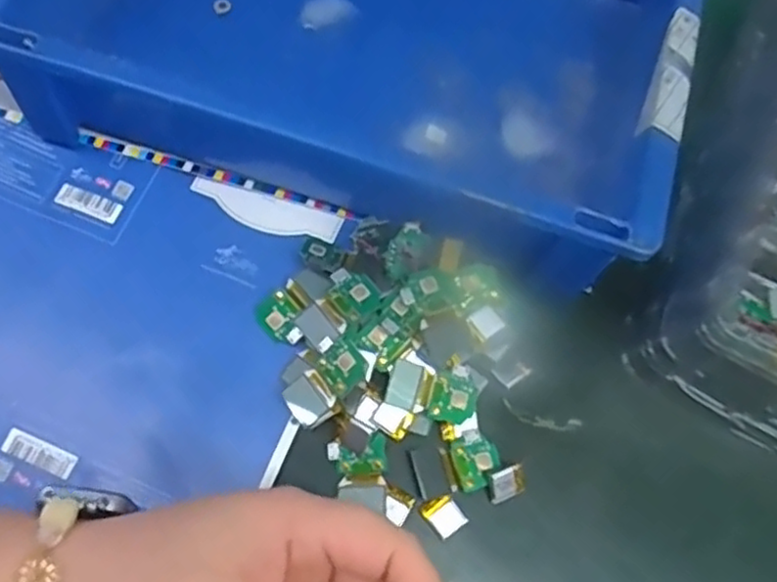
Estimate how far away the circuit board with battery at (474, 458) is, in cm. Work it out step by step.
Edges: (465, 432), (483, 489)
Real span: about 2.6 cm
Span in the image = sqrt((483 - 465)^2 + (489 - 432)^2) = 60 px
Focal length: about 710 px
Depth = focal length * real span / span in the image = 710 * 2.6 / 60 = 30.8 cm
